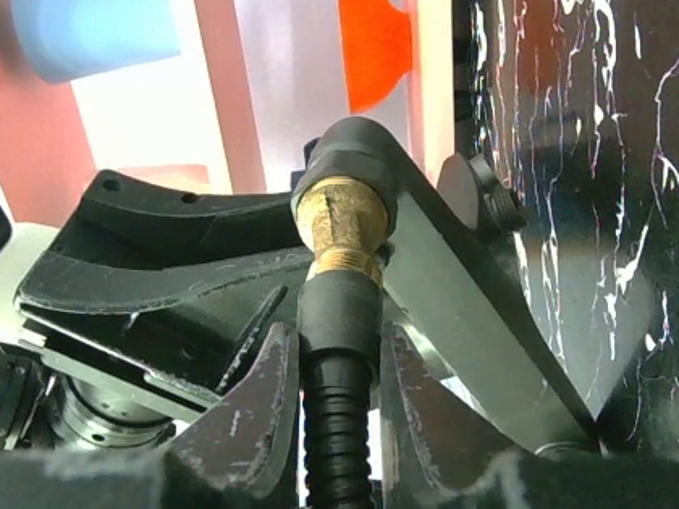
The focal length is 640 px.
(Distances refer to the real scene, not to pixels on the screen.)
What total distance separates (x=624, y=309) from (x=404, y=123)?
0.450 metres

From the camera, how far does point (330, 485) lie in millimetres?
123

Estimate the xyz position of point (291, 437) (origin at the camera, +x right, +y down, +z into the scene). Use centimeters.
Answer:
(-0.7, 2.9, 9.9)

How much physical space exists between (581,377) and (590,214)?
3.07 inches

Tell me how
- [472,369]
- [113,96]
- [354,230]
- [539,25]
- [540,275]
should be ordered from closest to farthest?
[354,230] < [472,369] < [539,25] < [540,275] < [113,96]

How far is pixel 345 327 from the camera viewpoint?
14.1 cm

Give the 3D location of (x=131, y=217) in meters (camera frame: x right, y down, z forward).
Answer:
(-0.081, -0.015, 0.250)

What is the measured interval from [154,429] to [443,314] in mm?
139

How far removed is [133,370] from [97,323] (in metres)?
0.026

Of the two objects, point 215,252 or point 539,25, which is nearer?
point 215,252

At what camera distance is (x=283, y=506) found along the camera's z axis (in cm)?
9.1

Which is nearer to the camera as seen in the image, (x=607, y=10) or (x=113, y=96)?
(x=607, y=10)

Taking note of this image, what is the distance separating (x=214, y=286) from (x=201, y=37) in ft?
0.854

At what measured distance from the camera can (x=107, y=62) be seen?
19.39 inches

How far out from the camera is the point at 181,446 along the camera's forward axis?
3.17 inches

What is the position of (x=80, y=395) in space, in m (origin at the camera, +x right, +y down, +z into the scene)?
(-0.108, 0.058, 0.265)

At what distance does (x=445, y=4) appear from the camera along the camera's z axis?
415mm

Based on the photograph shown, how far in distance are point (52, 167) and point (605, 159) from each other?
0.451 metres

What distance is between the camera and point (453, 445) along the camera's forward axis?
7.7 cm

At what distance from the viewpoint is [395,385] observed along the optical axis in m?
0.103

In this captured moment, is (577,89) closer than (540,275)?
Yes

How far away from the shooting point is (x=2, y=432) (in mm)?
269

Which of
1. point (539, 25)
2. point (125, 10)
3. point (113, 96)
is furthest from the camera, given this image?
point (113, 96)
